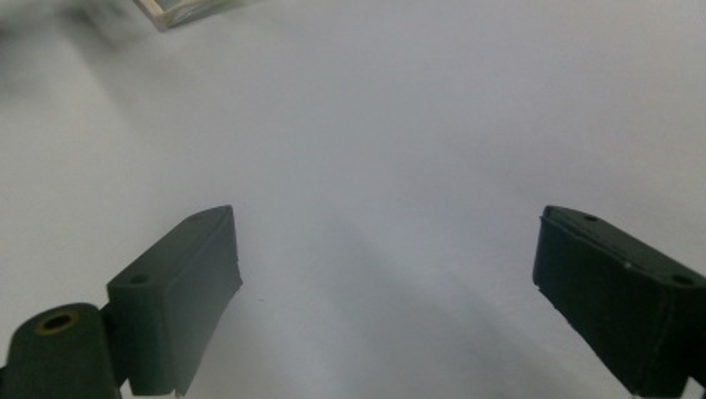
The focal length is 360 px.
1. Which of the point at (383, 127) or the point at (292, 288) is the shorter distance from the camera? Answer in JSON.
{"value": "point at (292, 288)"}
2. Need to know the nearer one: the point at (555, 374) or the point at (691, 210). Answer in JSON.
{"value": "point at (555, 374)"}
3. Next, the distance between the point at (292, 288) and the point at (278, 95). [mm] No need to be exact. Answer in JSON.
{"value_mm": 122}
